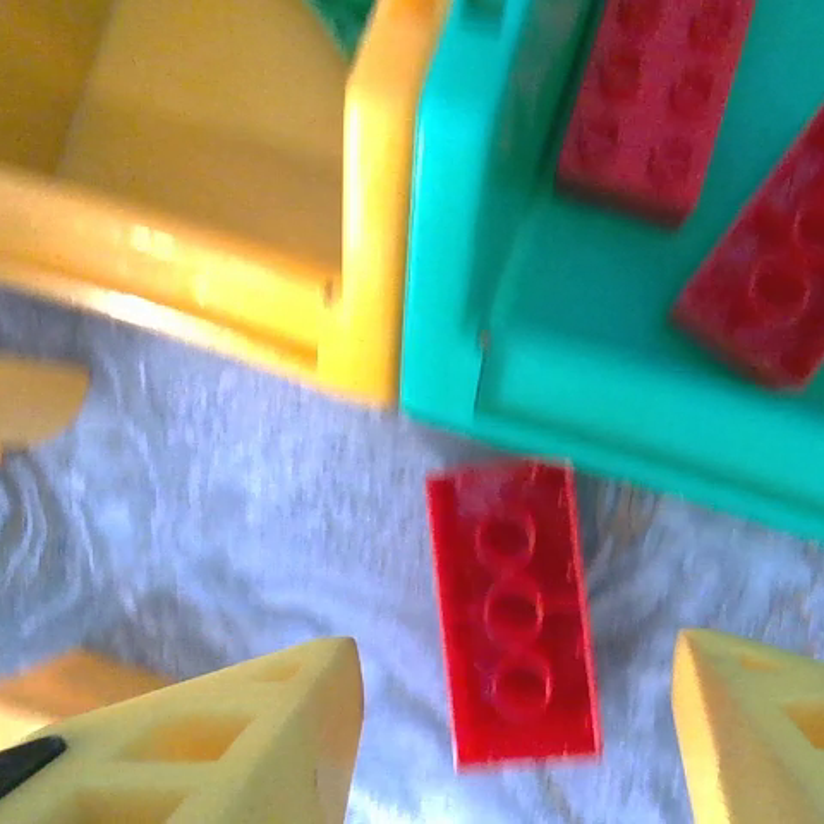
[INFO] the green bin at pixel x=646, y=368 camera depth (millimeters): 120
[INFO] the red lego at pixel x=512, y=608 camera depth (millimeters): 147
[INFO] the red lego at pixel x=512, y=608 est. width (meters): 0.032
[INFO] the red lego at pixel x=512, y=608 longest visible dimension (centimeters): 6.5
